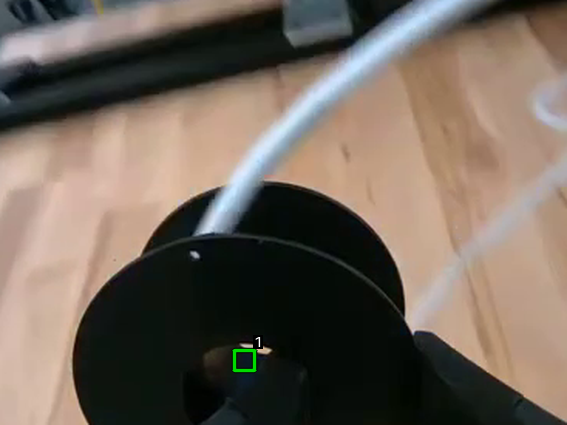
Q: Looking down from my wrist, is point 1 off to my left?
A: yes
